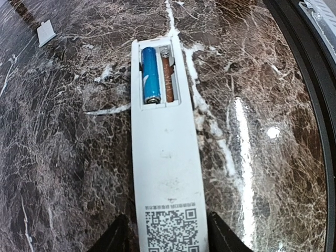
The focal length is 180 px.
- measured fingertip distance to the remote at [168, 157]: 0.038 m
